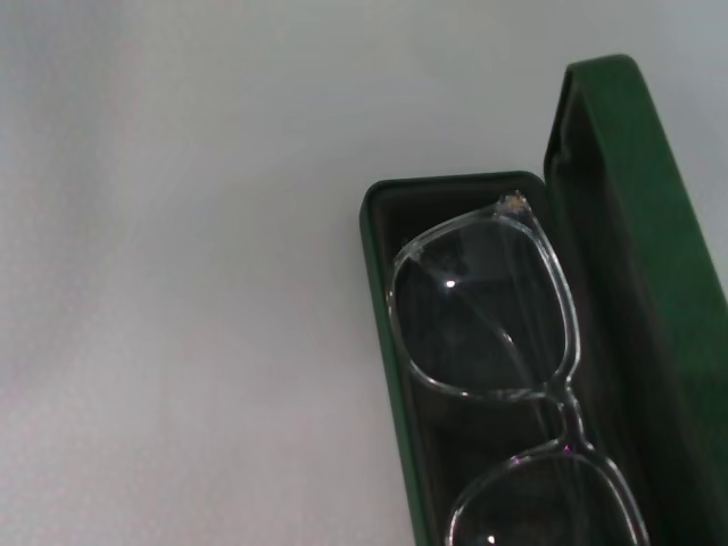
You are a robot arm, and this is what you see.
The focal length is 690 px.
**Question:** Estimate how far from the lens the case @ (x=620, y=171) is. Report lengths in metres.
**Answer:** Its depth is about 0.171 metres.

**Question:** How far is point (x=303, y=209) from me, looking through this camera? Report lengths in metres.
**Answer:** It's about 0.238 metres away.

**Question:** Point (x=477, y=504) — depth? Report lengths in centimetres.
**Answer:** The depth is 20.1 centimetres.

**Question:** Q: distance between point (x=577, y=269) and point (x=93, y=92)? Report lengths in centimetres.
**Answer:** It comes to 17.3 centimetres.

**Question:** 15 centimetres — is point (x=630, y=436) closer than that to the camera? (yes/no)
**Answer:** No

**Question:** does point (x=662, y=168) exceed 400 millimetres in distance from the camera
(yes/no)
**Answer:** No

